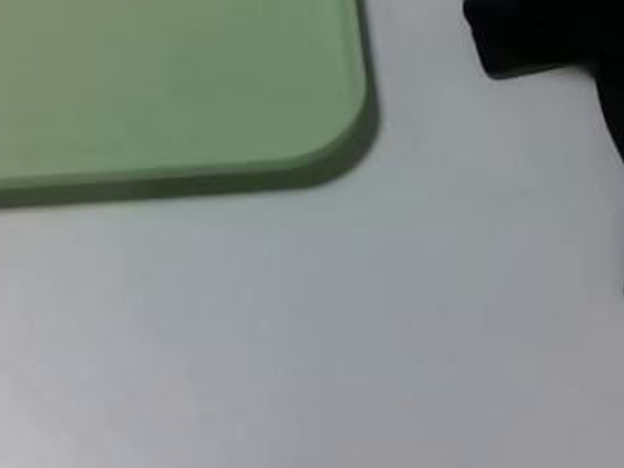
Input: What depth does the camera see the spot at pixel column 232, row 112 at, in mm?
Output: 412 mm
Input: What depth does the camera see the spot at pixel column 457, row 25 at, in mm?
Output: 434 mm
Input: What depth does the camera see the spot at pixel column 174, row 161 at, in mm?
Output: 402 mm
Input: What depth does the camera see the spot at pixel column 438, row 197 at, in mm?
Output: 400 mm
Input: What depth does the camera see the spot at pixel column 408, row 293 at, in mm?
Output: 384 mm
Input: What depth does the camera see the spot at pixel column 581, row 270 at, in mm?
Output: 388 mm
